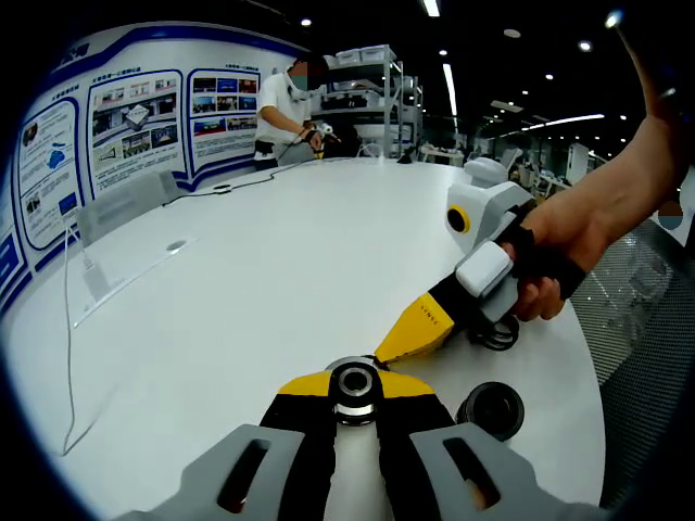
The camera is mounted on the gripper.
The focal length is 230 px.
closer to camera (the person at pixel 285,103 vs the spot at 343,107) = the person at pixel 285,103
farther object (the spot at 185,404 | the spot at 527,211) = the spot at 527,211
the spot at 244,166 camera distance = 2203 mm
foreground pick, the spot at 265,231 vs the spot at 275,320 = the spot at 275,320
